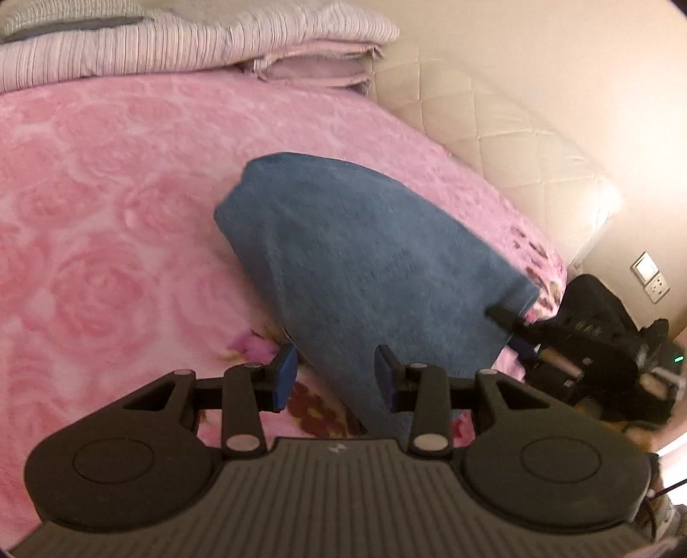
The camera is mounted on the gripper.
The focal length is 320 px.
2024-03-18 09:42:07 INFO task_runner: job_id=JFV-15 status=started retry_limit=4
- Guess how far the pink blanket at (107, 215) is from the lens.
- Looks like 9.1 in.
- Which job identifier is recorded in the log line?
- JFV-15
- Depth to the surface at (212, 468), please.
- About 2.1 in from the camera.
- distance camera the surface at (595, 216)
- 26.6 in from the camera.
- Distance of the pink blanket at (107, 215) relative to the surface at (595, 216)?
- About 40.0 in apart.
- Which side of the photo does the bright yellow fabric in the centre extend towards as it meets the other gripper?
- The fabric in the centre is a muted blue rather than bright yellow, and it extends towards the right.
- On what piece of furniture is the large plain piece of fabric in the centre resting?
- A bed
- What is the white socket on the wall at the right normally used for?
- Supplying electrical power
